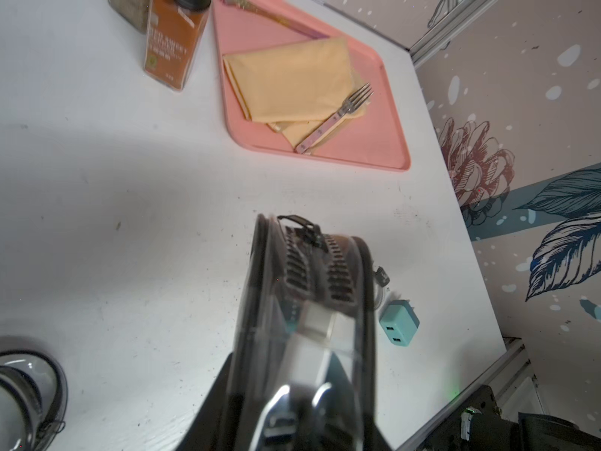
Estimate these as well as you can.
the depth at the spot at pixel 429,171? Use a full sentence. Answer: Measured from the camera, the spot at pixel 429,171 is 23.0 in away.
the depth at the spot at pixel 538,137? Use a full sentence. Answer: Measured from the camera, the spot at pixel 538,137 is 22.5 in away.
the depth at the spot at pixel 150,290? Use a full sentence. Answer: Measured from the camera, the spot at pixel 150,290 is 8.5 in away.
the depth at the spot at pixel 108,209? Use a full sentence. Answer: Measured from the camera, the spot at pixel 108,209 is 8.3 in away.
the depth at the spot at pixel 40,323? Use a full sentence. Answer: Measured from the camera, the spot at pixel 40,323 is 6.7 in away.
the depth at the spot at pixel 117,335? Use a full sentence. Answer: Measured from the camera, the spot at pixel 117,335 is 7.7 in away.
